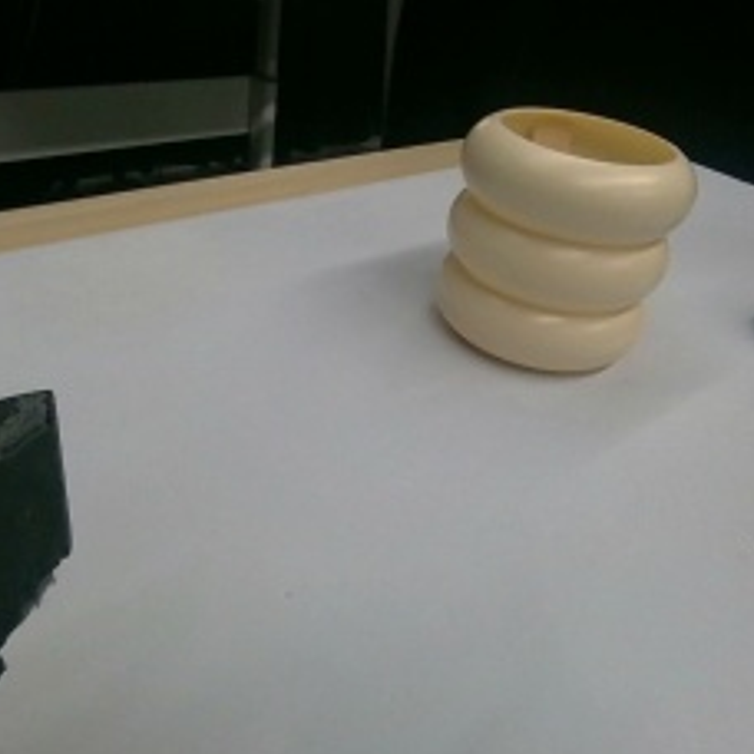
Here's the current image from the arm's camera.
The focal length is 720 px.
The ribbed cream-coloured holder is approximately 10 centimetres in width.
